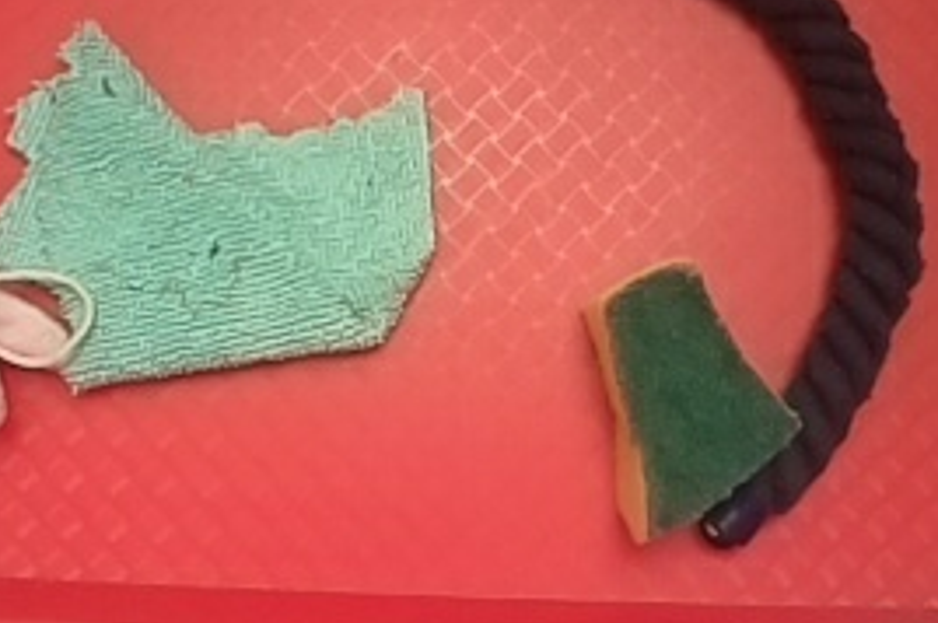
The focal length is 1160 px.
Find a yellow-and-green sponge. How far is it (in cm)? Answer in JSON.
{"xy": [684, 393], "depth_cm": 27.3}
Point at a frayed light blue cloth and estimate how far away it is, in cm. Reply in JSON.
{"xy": [229, 218], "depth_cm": 28.6}
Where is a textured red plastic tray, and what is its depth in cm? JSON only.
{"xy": [355, 530], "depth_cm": 28.5}
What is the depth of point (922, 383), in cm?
28.2
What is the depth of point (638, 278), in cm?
27.7
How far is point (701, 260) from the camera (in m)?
0.286
